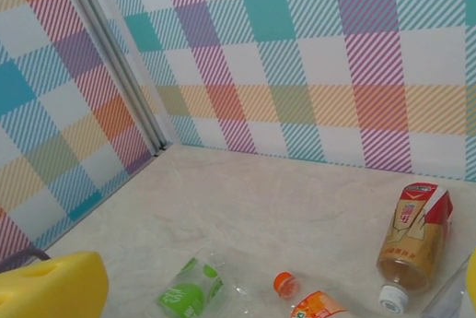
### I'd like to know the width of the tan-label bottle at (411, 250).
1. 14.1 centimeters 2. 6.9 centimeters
2. 6.9 centimeters

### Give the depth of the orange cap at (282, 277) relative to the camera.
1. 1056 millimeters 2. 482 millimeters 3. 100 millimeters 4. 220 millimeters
2. 482 millimeters

